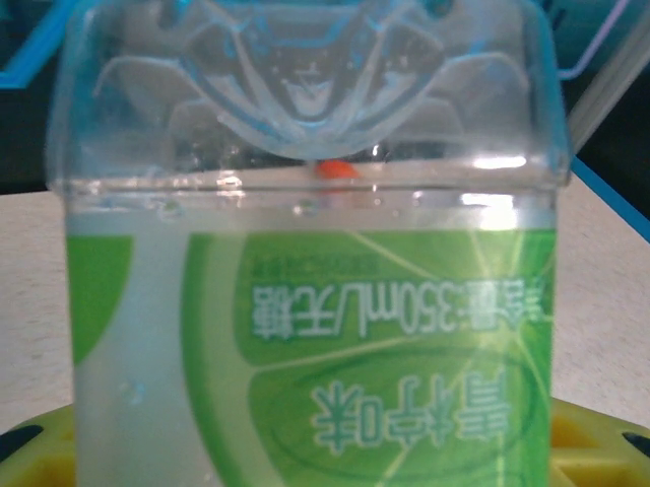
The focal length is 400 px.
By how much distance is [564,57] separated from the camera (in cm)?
66.4

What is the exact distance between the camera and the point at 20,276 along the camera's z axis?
43.7 cm

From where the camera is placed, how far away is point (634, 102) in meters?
0.705

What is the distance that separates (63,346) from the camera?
0.394 m

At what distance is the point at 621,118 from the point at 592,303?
0.409 m

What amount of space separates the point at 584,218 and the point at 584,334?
0.252 metres

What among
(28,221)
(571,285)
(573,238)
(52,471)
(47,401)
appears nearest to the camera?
(52,471)

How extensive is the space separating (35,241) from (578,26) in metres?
0.843

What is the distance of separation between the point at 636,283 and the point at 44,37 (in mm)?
827

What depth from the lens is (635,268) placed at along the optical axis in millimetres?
608

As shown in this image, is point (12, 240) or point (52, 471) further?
point (12, 240)

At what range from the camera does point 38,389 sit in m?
0.364

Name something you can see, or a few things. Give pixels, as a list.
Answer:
- green-labelled bottle (305, 335)

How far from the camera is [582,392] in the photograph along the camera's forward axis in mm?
452

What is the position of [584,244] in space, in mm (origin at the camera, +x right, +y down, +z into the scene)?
(416, 2, 627)

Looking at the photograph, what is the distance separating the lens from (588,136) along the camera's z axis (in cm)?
78.3

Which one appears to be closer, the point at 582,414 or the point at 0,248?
the point at 582,414

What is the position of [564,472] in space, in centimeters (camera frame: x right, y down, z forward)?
(3.5, 3.4, 5.7)
